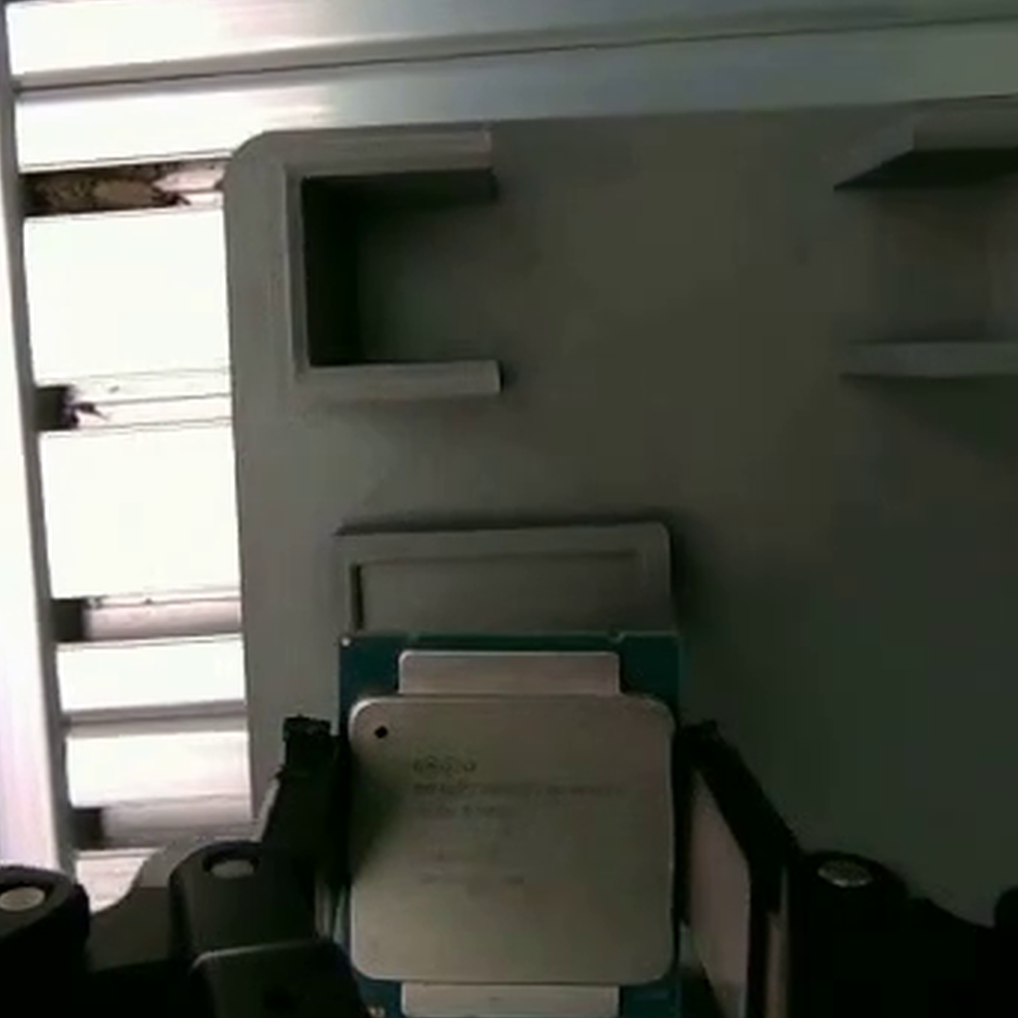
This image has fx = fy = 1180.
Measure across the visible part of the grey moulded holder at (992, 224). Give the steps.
Real size: about 3.8 cm
Opposite edges: (983, 111), (993, 373)
Apparent size = sqrt((993 - 983)^2 + (373 - 111)^2) = 262 px
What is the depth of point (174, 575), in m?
0.22
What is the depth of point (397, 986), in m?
0.15
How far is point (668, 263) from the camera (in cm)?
20.8
